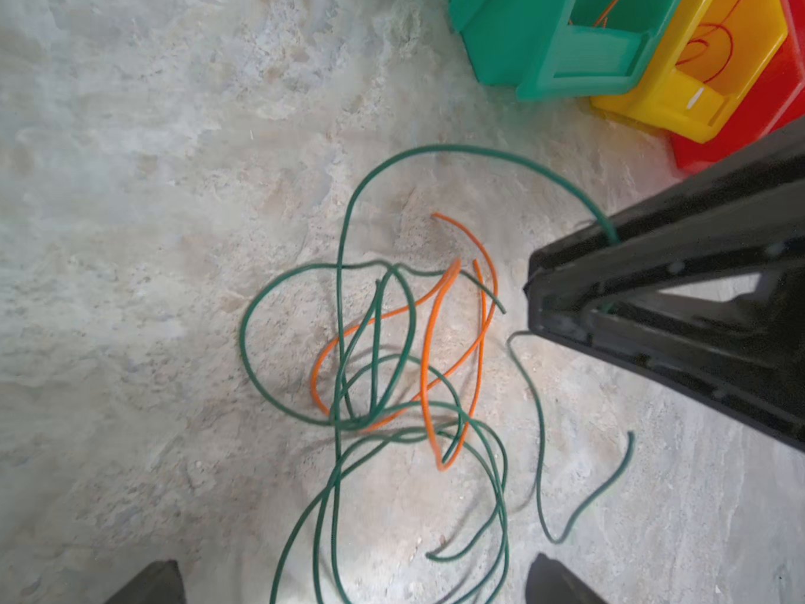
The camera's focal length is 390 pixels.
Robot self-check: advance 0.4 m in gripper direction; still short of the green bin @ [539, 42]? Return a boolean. false
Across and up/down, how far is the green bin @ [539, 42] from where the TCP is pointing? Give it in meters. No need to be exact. right 0.08 m, up 0.12 m
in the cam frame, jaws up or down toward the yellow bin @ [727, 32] up
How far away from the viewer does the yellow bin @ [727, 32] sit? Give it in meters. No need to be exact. 0.28 m
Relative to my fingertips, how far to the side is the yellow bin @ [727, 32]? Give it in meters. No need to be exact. right 0.26 m
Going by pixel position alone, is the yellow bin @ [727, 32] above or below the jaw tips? above
